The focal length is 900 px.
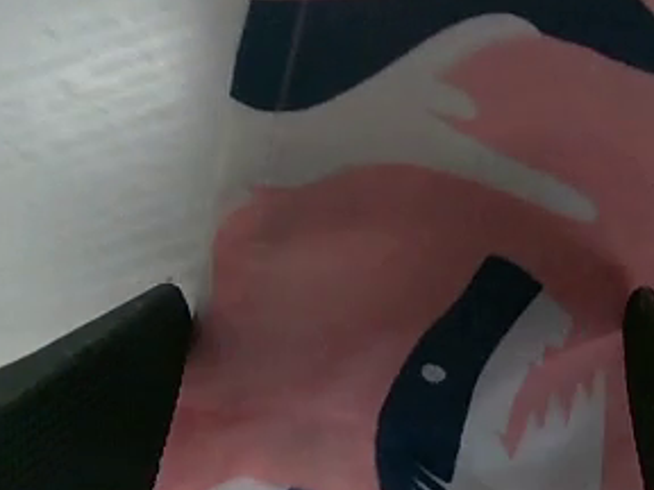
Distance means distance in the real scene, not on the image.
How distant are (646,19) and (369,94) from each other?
4.4 centimetres

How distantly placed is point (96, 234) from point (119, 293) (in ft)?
0.039

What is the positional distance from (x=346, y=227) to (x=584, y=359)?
46 millimetres

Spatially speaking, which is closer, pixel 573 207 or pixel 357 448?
pixel 573 207

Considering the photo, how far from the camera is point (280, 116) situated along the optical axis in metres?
0.143

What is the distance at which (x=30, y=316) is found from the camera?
171mm

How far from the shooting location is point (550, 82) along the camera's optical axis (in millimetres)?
133

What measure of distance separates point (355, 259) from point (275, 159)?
0.021 metres

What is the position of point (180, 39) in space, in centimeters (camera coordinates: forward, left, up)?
(14.6, 2.3, 3.3)

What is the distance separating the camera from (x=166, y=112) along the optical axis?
0.498 feet

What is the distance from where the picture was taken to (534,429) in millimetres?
155

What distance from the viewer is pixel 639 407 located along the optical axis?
0.132 m

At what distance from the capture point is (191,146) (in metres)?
0.154

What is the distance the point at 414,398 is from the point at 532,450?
0.91 inches

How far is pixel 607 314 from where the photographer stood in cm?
14.6

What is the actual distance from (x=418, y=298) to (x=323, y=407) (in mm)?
26

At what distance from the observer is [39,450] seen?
10.0 cm

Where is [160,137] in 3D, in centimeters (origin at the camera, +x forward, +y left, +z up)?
(15.4, 2.8, 1.8)

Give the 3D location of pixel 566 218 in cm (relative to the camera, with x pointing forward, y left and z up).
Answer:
(14.0, -3.8, 0.4)
